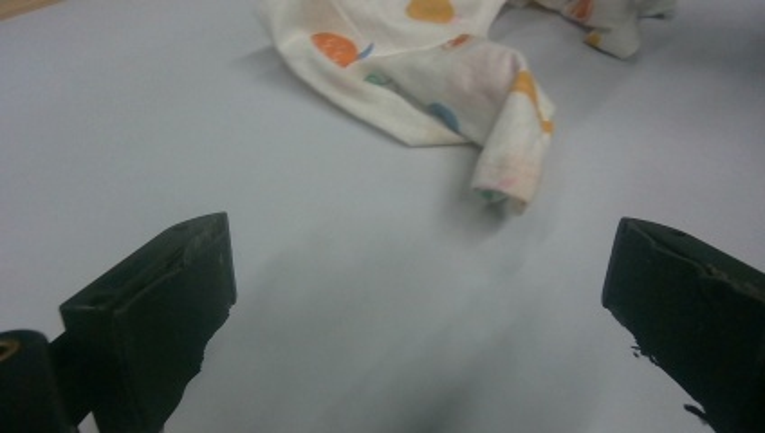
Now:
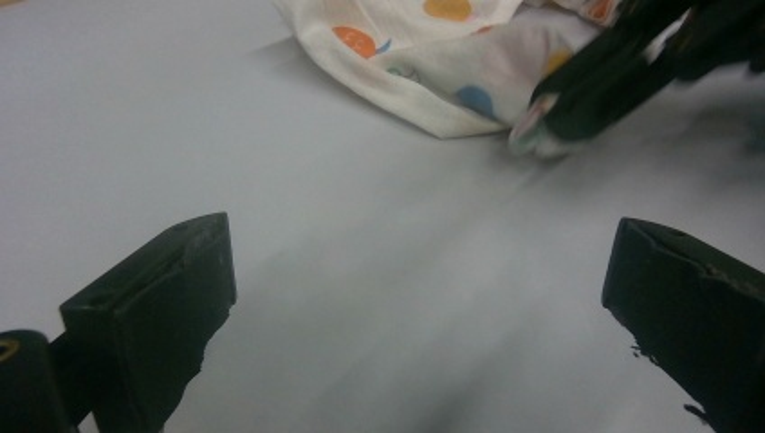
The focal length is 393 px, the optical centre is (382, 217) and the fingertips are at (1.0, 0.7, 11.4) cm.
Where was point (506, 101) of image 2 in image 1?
[469, 120]
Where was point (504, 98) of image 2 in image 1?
[467, 117]
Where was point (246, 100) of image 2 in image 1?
[232, 109]
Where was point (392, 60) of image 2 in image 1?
[369, 68]
